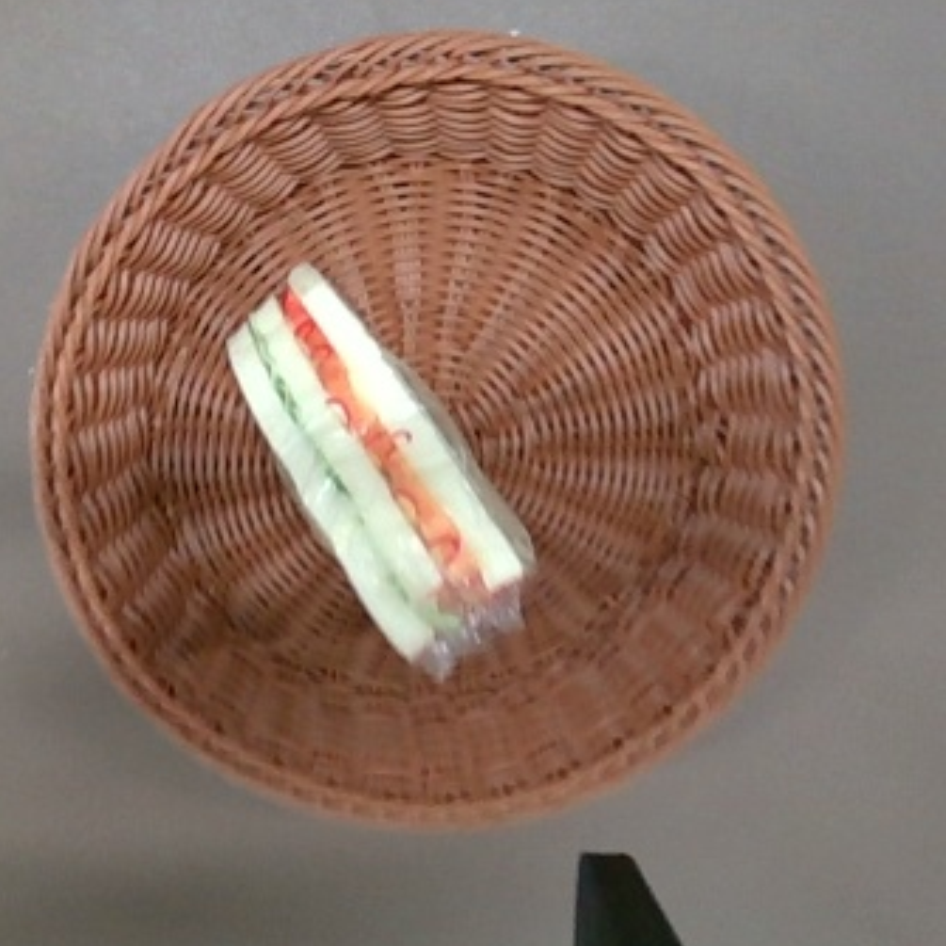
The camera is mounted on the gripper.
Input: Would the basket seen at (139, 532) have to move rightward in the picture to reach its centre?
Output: Yes
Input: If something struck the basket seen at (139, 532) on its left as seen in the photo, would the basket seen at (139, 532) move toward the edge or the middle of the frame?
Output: The middle
